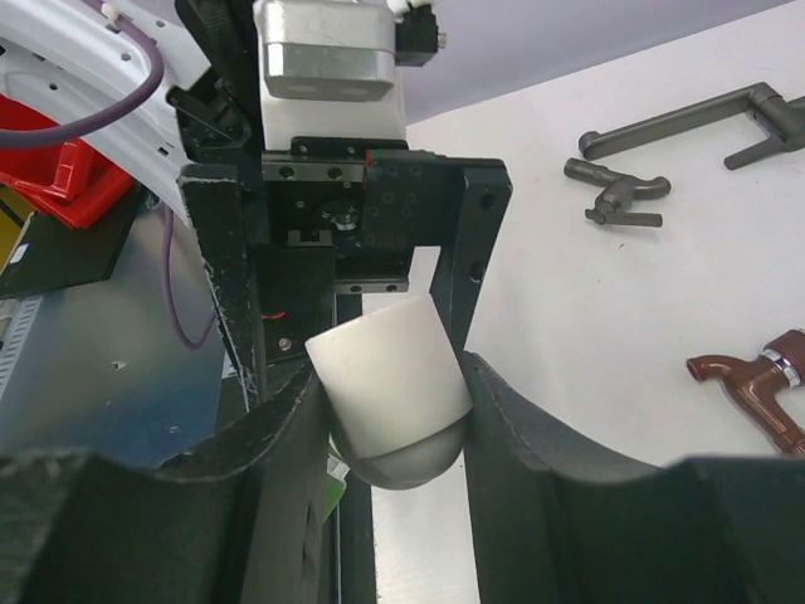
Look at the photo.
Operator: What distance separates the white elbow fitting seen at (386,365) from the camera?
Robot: 11.1 cm.
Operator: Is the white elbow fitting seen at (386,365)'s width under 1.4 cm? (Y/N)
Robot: N.
